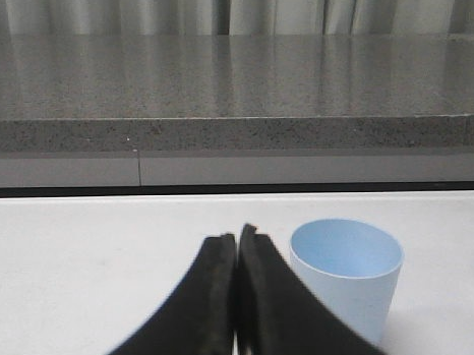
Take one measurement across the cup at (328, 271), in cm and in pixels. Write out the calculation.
Actual size ≈ 6.8 cm
Edges: (290, 260), (394, 290)
Size in the image = √((394 − 290)² + (290 − 260)²) = 108 px
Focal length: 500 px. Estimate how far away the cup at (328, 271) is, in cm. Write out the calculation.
Depth = focal length × actual size ÷ size in the image = 500 × 6.8 ÷ 108 = 31.5 cm
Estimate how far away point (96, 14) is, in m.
1.154
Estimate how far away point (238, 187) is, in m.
0.604
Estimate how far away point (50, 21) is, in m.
1.174
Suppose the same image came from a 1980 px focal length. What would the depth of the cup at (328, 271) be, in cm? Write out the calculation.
Depth = focal length × actual size ÷ size in the image = 1980 × 6.8 ÷ 108 = 124.7 cm
